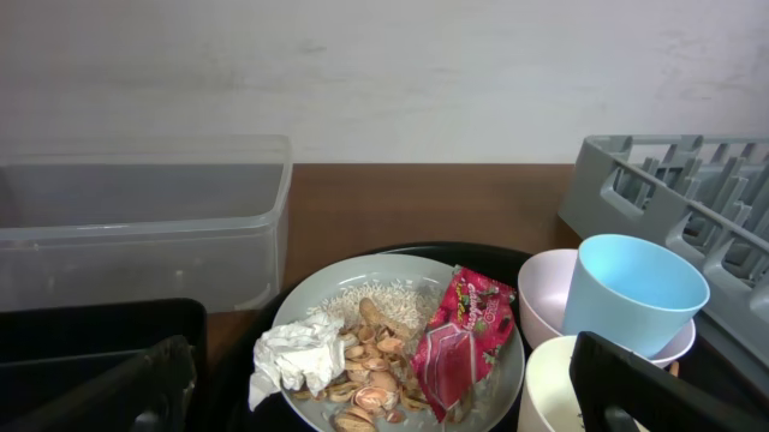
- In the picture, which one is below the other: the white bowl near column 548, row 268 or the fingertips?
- the fingertips
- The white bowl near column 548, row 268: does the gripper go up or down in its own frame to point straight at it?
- down
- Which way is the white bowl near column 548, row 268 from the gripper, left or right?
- right
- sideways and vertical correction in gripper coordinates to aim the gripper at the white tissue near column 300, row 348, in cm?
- left by 5.4 centimeters; down by 11.4 centimeters
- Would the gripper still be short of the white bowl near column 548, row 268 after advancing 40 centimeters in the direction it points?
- no
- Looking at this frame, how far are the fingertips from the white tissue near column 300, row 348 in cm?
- 17.1 centimeters
